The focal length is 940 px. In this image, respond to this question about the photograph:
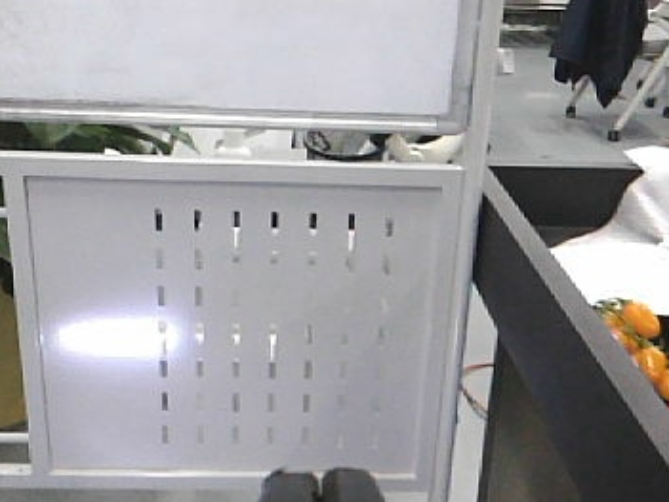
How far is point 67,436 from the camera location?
3.494 feet

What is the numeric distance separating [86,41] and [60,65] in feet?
0.118

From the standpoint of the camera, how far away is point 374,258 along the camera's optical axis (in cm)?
100.9

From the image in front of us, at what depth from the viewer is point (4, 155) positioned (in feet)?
3.044

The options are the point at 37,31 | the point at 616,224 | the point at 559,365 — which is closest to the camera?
the point at 559,365

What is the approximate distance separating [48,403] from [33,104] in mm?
341

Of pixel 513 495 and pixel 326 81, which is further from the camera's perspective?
pixel 513 495

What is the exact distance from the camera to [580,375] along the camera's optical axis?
67.7cm

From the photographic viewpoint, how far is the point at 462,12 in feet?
3.034

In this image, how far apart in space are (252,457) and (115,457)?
16.0cm

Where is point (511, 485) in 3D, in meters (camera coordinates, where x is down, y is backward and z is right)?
(0.257, -1.018, 0.194)

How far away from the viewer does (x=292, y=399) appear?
1.065 metres

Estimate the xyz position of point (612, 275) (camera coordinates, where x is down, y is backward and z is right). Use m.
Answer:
(0.025, -0.926, 0.273)

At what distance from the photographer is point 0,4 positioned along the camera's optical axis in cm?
89.3

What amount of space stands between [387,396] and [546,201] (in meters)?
0.293

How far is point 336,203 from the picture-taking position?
98.1cm

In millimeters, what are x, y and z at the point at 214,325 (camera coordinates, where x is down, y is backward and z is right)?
(82, -1025, -132)

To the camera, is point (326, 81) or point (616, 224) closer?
point (326, 81)

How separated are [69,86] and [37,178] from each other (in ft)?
0.323

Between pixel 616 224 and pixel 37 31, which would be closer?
pixel 37 31

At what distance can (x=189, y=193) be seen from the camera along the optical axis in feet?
3.167

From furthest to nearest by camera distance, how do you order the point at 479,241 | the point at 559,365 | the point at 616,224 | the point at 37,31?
1. the point at 616,224
2. the point at 479,241
3. the point at 37,31
4. the point at 559,365

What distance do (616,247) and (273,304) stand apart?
37.6cm
